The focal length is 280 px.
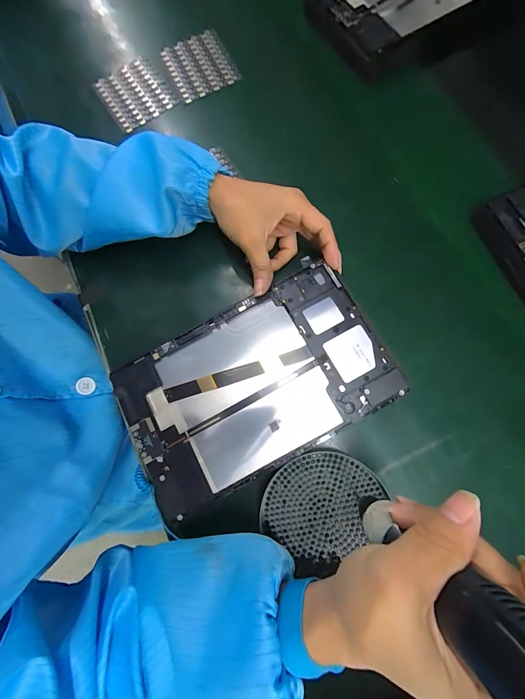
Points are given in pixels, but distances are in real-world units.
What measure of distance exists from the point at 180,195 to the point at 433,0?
0.426m

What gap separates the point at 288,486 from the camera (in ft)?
0.849

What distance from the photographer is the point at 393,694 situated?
0.742 feet

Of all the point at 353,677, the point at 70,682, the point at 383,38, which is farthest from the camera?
the point at 383,38

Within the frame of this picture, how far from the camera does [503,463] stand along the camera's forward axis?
25.2cm

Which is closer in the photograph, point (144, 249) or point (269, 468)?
point (269, 468)

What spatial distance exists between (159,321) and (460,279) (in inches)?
12.69

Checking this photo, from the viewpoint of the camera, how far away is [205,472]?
0.828ft

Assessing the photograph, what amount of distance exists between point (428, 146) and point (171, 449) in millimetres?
548

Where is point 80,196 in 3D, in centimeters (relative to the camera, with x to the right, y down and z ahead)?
(-17.8, -14.9, 27.4)

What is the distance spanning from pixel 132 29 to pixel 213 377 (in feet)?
2.715

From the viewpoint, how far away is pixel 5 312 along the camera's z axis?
252 millimetres

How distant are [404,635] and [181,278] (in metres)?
0.330

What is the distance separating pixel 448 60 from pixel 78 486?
2.268ft

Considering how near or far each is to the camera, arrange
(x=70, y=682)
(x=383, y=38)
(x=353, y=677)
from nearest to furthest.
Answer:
(x=70, y=682), (x=353, y=677), (x=383, y=38)

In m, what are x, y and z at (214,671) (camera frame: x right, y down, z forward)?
(-0.027, 0.179, 0.156)

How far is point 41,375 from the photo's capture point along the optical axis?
0.284 metres

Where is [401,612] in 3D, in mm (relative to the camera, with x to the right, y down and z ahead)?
(64, 121, 129)

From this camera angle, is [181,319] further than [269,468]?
Yes

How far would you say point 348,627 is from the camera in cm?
14.4

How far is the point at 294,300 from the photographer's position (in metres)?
0.273

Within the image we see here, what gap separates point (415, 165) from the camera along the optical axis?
1.470ft

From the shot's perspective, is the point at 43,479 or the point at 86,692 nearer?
the point at 86,692
